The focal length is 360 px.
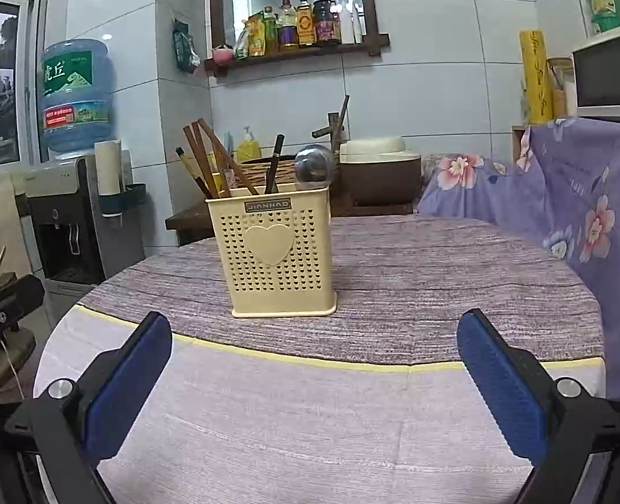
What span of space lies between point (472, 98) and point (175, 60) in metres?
1.185

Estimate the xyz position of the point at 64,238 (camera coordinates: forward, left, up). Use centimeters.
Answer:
(101.4, 83.6, 2.3)

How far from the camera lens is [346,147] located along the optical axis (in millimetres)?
973

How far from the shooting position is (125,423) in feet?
0.253

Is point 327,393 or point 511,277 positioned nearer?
point 327,393

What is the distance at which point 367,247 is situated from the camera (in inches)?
25.86

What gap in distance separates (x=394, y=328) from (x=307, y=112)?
47.28 inches

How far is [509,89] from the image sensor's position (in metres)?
1.199

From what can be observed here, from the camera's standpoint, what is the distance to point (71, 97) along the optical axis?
35.14 inches

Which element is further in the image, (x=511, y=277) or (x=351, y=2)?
(x=351, y=2)

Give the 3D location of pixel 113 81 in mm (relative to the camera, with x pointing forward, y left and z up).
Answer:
(1069, 737, 610)

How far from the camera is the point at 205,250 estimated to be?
73.9cm

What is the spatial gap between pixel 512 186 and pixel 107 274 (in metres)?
1.288

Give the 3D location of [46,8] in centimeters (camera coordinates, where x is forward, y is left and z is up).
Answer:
(89.4, 109.3, 94.3)

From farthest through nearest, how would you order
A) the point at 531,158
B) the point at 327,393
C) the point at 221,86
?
the point at 221,86 > the point at 531,158 > the point at 327,393

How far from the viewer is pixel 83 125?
950 millimetres

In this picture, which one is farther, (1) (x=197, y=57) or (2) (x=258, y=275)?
(1) (x=197, y=57)

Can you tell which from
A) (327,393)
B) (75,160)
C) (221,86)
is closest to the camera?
(327,393)

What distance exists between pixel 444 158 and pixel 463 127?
1.452 ft

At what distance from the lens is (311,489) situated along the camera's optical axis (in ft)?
0.657

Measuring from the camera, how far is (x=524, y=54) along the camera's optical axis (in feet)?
3.227

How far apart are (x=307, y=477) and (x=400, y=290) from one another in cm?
30.4

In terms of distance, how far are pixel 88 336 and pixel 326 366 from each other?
32.2 cm
